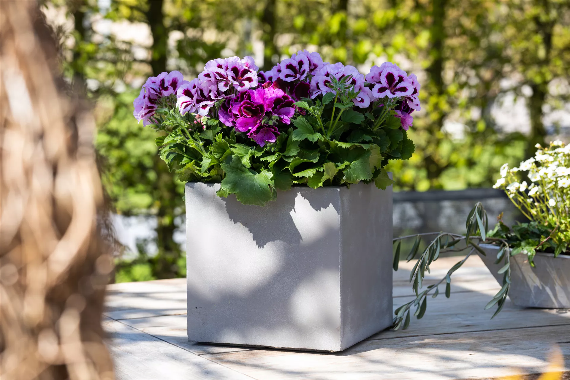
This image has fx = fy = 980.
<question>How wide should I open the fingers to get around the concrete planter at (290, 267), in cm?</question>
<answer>24.3 centimeters</answer>
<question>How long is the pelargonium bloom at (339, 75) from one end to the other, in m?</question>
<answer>0.092 meters</answer>
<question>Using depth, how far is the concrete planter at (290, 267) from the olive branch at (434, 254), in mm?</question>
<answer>296 millimeters</answer>
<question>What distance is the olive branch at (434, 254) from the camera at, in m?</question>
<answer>1.682 meters</answer>
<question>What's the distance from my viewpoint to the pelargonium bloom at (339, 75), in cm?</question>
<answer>152.2 centimeters</answer>
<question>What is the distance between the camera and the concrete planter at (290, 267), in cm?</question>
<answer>151.8 centimeters</answer>
